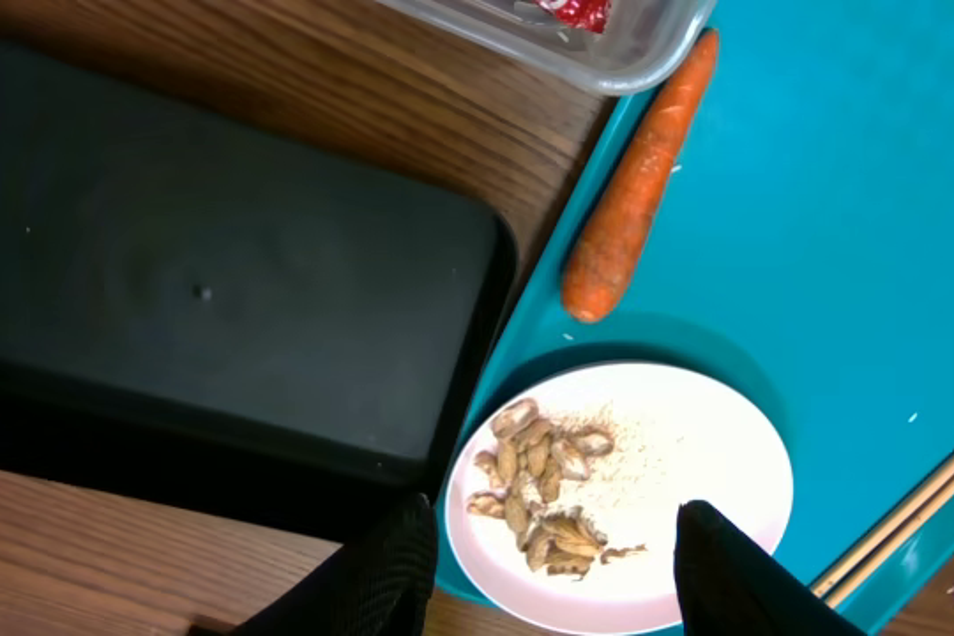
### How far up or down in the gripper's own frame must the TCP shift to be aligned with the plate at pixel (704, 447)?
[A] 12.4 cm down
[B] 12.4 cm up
[A] 12.4 cm down

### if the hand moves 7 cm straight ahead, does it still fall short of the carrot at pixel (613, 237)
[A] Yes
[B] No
[A] Yes

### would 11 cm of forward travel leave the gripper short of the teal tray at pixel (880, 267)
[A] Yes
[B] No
[A] Yes

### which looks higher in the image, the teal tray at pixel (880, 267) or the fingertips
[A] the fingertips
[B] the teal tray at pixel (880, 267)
[B] the teal tray at pixel (880, 267)

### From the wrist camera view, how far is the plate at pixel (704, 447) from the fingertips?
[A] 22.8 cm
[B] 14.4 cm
[A] 22.8 cm

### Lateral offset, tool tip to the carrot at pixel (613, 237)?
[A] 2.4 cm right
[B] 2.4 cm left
[A] 2.4 cm right

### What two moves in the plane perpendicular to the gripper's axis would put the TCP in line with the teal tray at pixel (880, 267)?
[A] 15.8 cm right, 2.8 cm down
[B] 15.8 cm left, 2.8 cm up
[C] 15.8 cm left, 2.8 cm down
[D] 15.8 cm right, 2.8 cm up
[A] 15.8 cm right, 2.8 cm down

